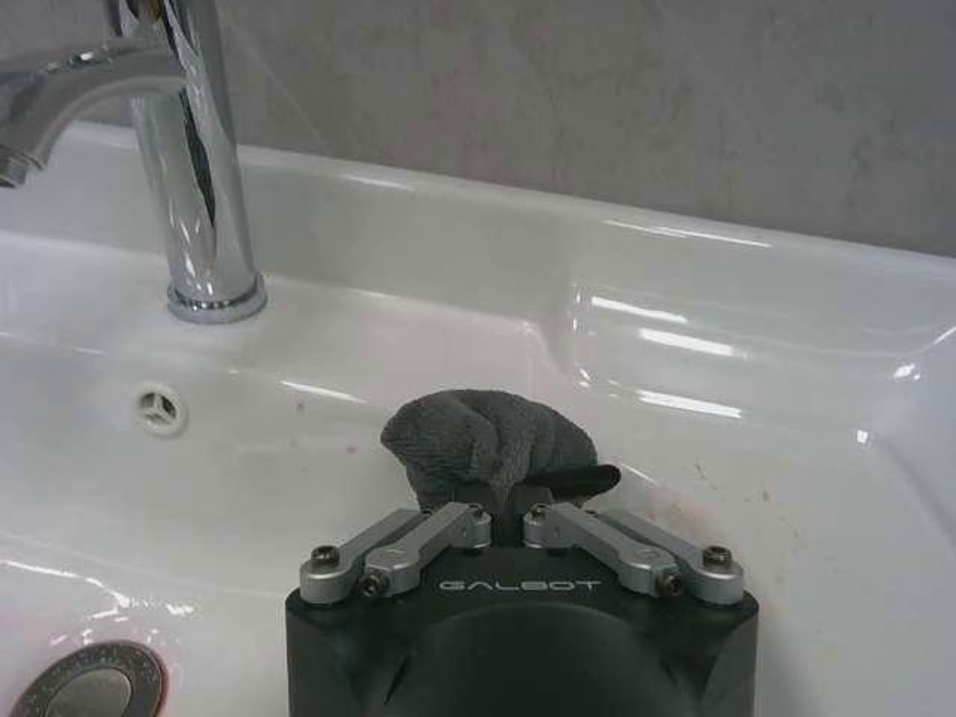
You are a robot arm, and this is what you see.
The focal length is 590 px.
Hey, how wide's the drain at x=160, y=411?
Around 2.8 centimetres across.
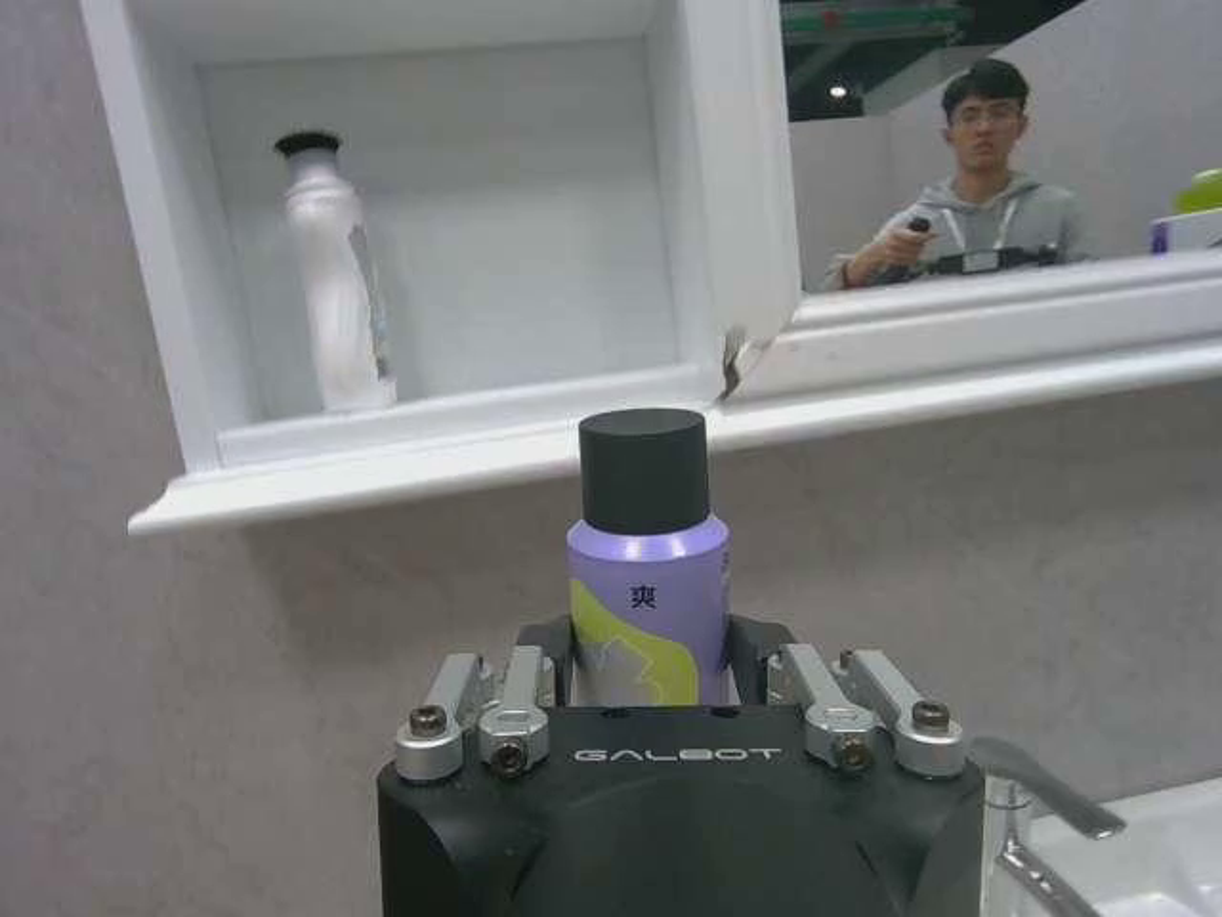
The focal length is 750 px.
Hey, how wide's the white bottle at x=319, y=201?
Around 3.6 centimetres across.
